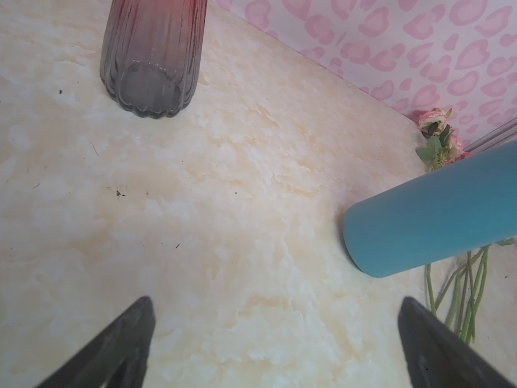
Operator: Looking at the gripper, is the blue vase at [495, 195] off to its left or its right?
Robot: right
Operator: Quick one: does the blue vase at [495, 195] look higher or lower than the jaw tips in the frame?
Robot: higher
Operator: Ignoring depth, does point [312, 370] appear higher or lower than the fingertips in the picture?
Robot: lower
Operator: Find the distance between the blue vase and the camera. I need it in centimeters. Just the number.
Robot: 22.5
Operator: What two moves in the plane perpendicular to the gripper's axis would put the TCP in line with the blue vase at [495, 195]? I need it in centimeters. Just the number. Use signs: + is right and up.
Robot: [19.8, -3.5]
